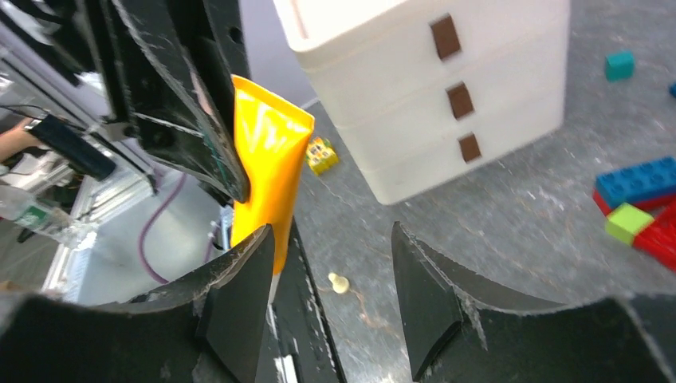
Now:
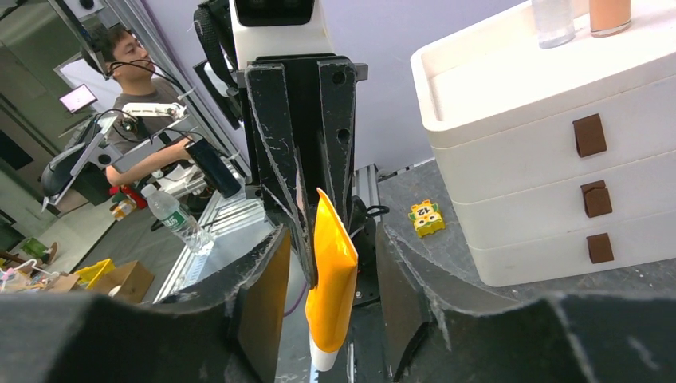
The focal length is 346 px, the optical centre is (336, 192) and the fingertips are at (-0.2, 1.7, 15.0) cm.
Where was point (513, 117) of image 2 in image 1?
[375, 26]
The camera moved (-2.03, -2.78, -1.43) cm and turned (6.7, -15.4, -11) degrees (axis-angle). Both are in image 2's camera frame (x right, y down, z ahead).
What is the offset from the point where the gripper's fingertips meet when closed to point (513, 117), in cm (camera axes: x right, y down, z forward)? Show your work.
Same point in image 1: (375, 26)
Lens distortion: small
Without the rotation = (375, 26) rotated by (-6.7, 15.4, 11) degrees = (499, 82)
Parallax in y = 82 - 117 = -35 px
Pixels from centre = 82 - 192 = -110 px
Depth = (focal length * move down - pixels from centre * move ahead) / parallax = (346 * (-2.78) - (-110) * (-1.43)) / (-35) = (-961.88 - 157.3) / (-35) = -1119.18 / (-35) = 32.0 cm
Right of the camera: about 16.6 cm
Down from the camera: about -7.0 cm
Offset = (right, down, depth) - fingertips = (16.6, -7.0, 32.0) - (-0.2, 1.7, 15.0) = (16.8, -8.7, 17.0) cm
Would closing now pinch that exact spot? no
